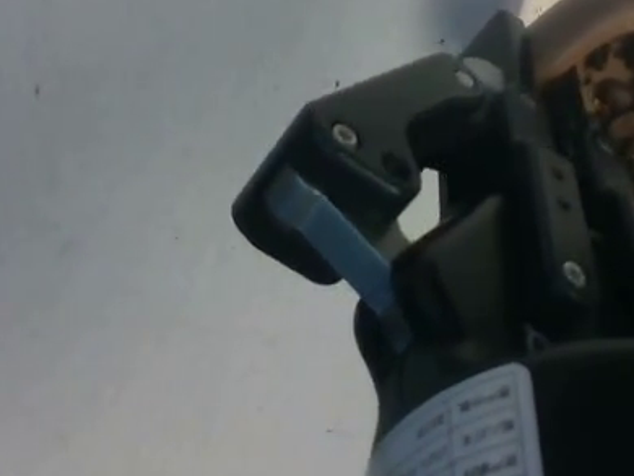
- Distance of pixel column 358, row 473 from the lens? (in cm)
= 62.7
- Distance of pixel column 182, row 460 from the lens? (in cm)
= 58.7
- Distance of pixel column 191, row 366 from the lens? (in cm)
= 54.0
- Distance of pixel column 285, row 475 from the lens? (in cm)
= 61.4
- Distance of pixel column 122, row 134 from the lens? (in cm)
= 44.2
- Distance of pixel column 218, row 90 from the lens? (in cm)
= 43.8
